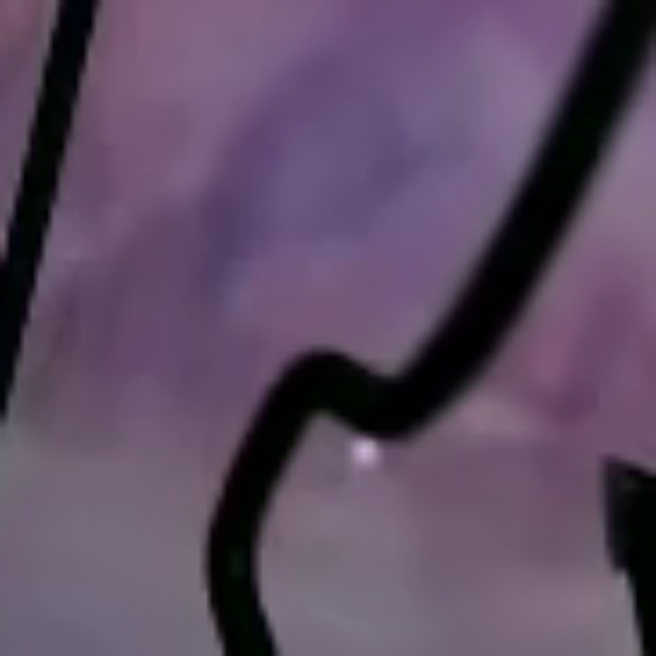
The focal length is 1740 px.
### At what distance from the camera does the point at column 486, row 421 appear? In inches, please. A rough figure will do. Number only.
8

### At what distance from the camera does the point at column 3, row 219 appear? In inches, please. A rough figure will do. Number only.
8

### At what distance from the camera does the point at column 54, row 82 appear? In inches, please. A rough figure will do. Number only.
8

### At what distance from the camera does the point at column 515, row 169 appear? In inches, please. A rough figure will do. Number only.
8

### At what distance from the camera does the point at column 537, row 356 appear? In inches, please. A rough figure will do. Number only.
8

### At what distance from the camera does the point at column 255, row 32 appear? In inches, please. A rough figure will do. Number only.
8

